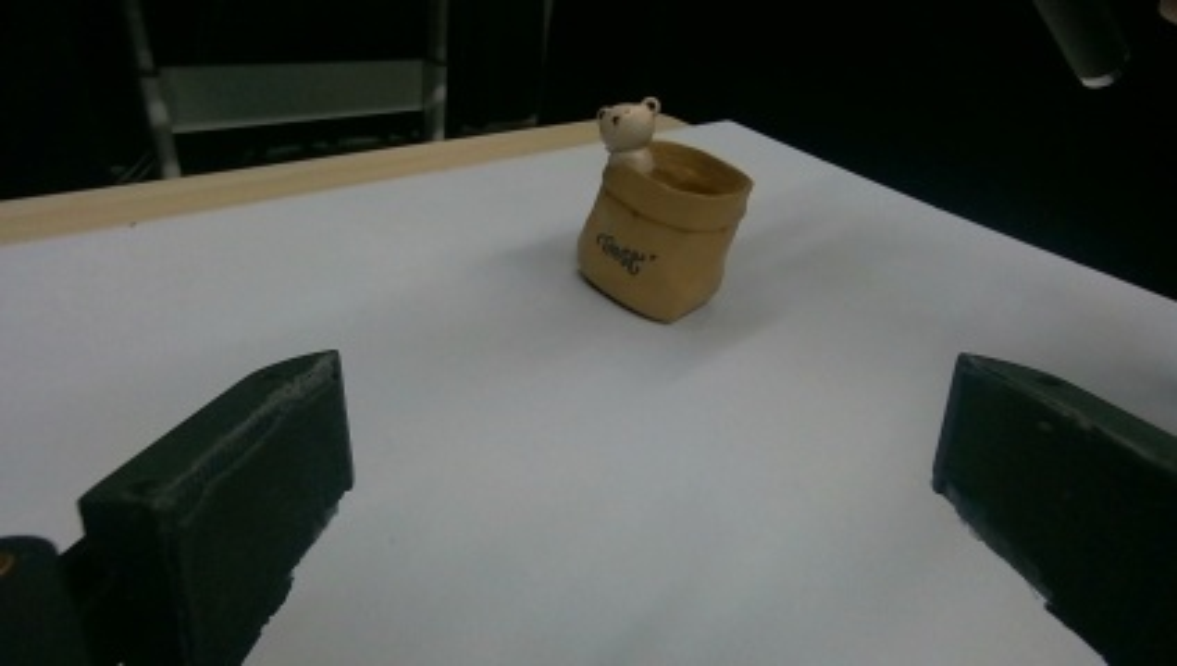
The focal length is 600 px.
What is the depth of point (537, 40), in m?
2.192
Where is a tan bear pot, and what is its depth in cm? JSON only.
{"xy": [662, 231], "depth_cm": 30.4}
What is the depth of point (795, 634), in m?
0.203
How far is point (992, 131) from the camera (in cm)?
102.4
